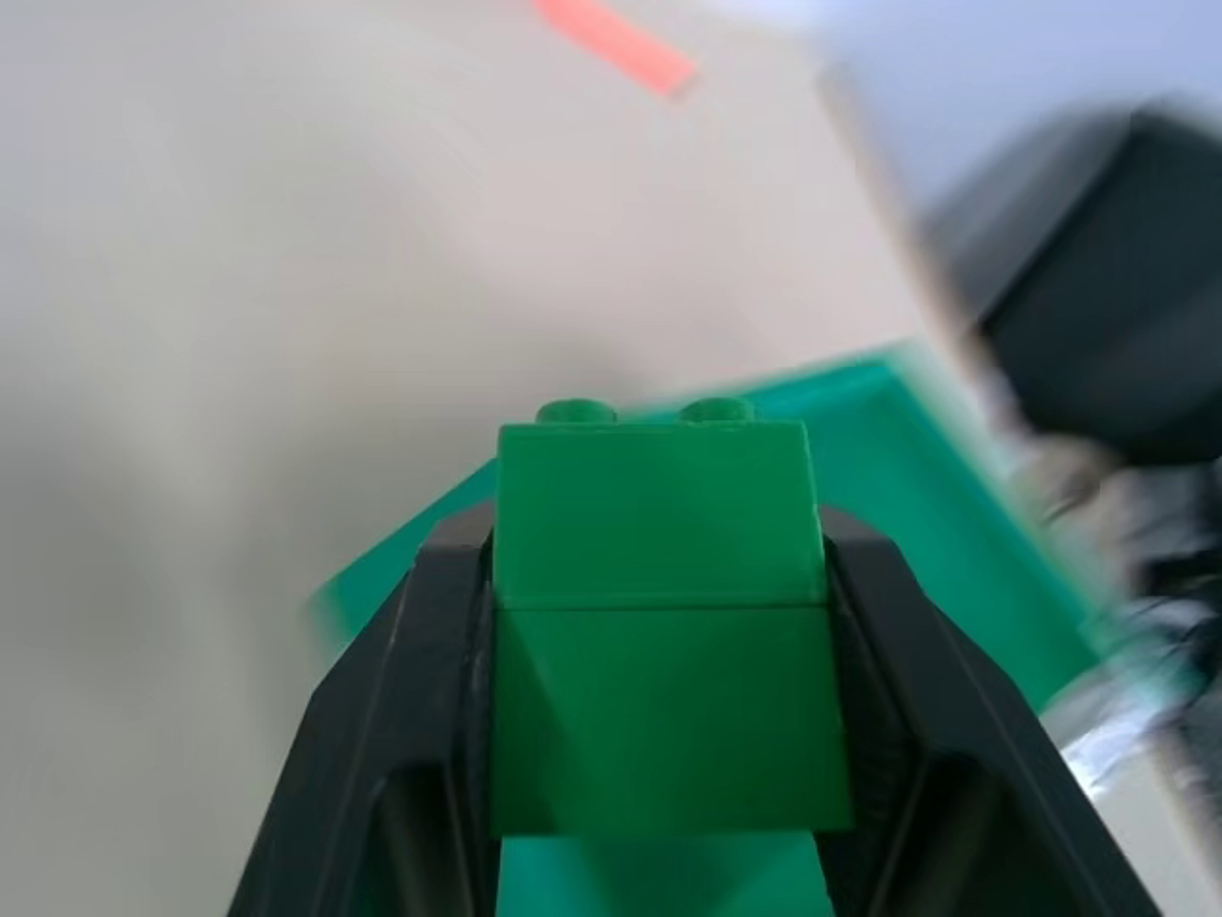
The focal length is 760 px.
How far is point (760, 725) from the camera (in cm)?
6.9
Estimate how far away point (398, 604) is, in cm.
6.9
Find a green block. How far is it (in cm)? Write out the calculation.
Position in the image: (659, 619)
Edge pixels: (495, 724), (839, 719)
Apparent size = sqrt((839 - 495)**2 + (724 - 719)**2) = 344 px
Real size ~ 3.1 cm
Distance = focal length * real size / apparent size = 760 * 3.1 / 344 = 6.8 cm
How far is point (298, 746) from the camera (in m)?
0.059
